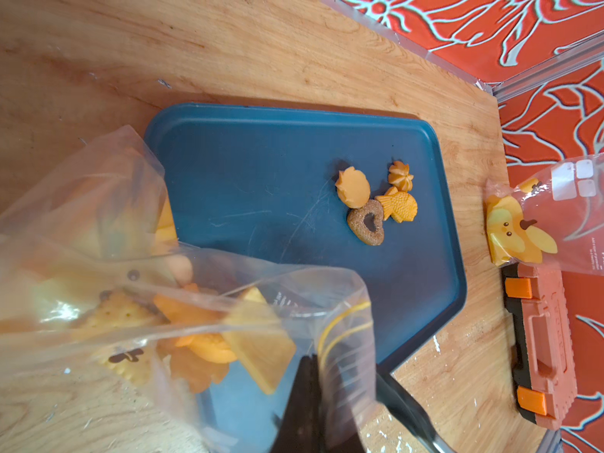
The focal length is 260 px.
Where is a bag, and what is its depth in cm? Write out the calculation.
Location: (569, 218)
Edge pixels: (557, 163), (573, 271)
Size in the image = √((573 − 557)² + (271 − 163)²) = 109 px
Physical size ≈ 16.8 cm
Distance from the camera = focal length × physical size / size in the image = 260 × 16.8 / 109 = 40.1 cm
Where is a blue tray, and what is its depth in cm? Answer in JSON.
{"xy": [251, 162], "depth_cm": 22.2}
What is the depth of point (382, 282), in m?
0.303
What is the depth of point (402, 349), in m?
0.310
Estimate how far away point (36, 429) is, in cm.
13.8
